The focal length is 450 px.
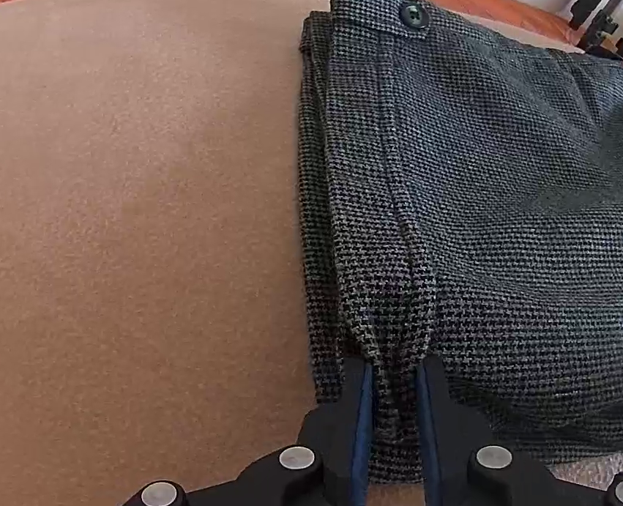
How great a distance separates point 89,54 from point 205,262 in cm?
15.4

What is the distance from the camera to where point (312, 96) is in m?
0.22

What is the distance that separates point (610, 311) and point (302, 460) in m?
0.14

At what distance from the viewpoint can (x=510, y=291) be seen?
0.487ft

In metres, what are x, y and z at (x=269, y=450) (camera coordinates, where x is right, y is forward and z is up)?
(-0.016, 0.142, -0.066)

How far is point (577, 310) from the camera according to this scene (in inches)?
5.88

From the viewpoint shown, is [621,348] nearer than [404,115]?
Yes

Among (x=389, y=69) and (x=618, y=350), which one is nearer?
(x=618, y=350)

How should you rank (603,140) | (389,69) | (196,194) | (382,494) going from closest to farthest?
(382,494) → (196,194) → (389,69) → (603,140)

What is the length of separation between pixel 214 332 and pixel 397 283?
0.225ft

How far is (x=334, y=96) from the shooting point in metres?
0.20

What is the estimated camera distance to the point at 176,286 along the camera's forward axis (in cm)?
16.5

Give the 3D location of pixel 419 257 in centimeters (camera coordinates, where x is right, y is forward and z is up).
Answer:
(3.5, 14.5, -0.1)

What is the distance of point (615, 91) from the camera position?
0.26 meters

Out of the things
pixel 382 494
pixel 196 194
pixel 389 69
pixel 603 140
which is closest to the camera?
pixel 382 494

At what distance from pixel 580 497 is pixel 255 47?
25.5cm

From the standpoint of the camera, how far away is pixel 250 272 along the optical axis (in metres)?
0.17

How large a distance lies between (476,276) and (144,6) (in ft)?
0.85

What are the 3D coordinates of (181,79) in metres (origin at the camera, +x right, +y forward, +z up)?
(-0.071, 0.220, 0.089)

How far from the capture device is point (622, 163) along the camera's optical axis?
225 millimetres

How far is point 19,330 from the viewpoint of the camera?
0.474 feet

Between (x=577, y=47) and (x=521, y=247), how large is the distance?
34.1cm

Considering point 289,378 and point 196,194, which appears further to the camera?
point 196,194
